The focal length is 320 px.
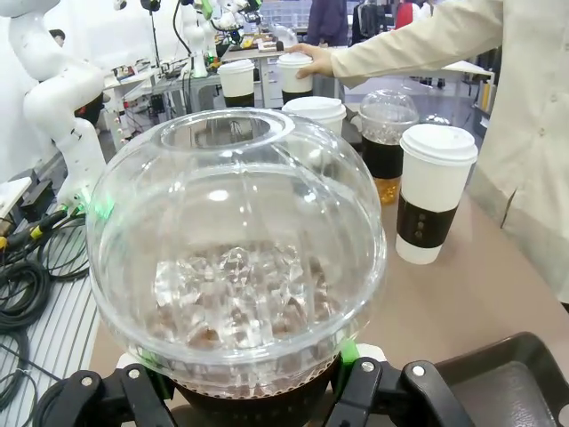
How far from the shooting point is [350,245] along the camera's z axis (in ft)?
0.292

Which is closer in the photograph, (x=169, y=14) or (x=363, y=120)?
(x=363, y=120)

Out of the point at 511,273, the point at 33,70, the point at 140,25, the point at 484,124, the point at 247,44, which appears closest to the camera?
the point at 511,273

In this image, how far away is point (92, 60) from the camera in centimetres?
171.7

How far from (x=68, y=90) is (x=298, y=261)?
809mm

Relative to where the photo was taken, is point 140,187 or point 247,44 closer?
point 140,187

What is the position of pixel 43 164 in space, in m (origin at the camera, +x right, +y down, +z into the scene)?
(-2.664, -0.626, 2.801)

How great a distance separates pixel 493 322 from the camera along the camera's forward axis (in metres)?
0.308

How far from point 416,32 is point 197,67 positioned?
2.053m

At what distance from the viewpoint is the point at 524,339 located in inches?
10.02

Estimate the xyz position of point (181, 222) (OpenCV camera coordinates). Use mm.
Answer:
(-27, 0, 82)

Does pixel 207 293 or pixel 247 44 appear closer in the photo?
pixel 207 293

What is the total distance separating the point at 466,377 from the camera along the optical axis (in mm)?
256

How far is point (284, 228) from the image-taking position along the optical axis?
3.31 inches

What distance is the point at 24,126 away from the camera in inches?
95.35

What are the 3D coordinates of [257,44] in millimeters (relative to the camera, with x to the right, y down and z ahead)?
(-231, -1481, 2415)

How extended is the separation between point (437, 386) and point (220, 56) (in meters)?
2.793

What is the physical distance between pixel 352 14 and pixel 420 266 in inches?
291.92

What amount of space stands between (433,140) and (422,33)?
391mm

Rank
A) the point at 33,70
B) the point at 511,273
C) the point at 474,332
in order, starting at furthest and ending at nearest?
the point at 33,70 → the point at 511,273 → the point at 474,332

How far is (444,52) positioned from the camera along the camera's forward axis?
53.2 centimetres

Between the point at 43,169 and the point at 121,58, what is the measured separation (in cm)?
179.1

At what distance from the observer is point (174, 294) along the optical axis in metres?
0.078
